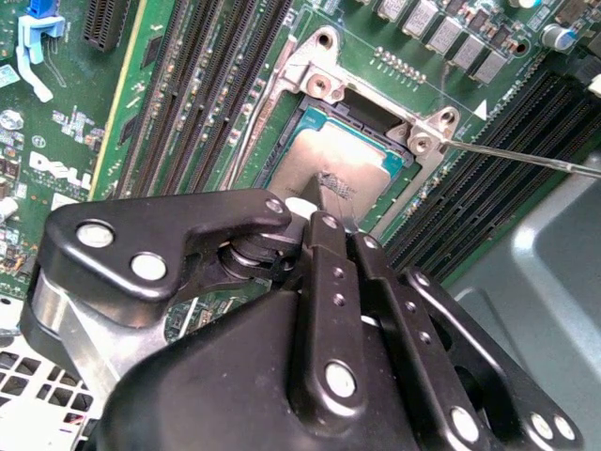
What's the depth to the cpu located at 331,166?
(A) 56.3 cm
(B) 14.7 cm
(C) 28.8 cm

B

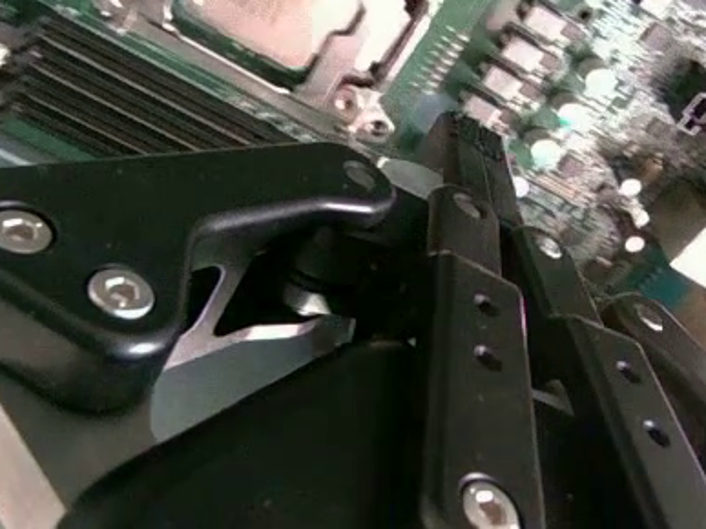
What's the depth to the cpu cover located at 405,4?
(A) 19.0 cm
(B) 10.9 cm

A

